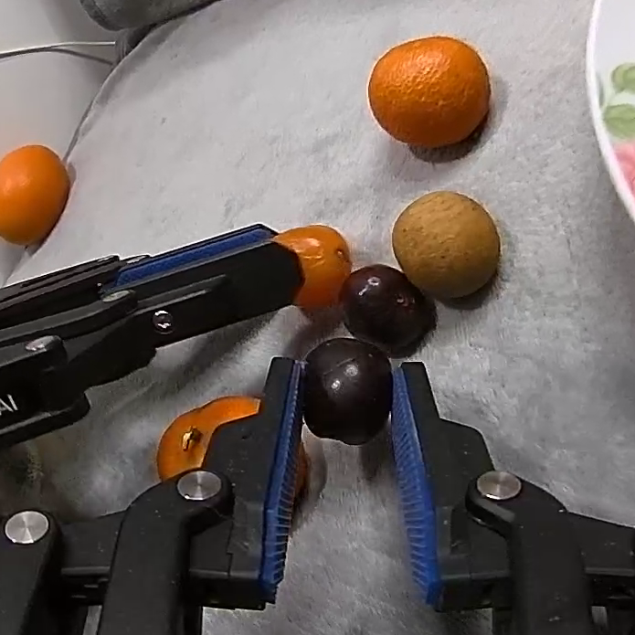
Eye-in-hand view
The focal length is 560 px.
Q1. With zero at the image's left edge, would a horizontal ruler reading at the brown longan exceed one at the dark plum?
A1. yes

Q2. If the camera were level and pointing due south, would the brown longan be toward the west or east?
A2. west

